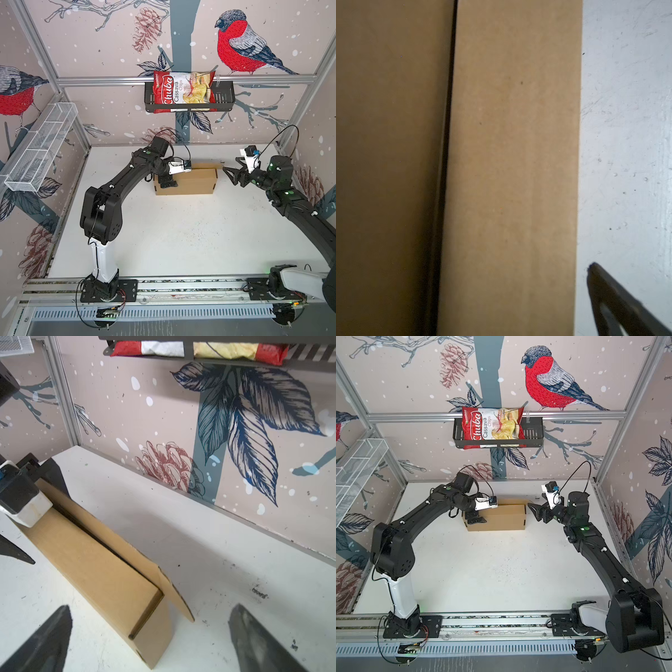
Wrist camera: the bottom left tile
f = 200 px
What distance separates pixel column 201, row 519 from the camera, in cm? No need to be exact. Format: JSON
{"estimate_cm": 51}
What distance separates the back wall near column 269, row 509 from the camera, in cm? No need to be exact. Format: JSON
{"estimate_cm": 50}
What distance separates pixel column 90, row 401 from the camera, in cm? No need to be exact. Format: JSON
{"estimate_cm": 69}
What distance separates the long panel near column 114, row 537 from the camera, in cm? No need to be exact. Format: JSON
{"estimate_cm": 22}
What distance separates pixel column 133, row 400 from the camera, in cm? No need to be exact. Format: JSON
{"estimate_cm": 58}
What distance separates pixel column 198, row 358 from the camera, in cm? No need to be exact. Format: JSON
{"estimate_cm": 28}
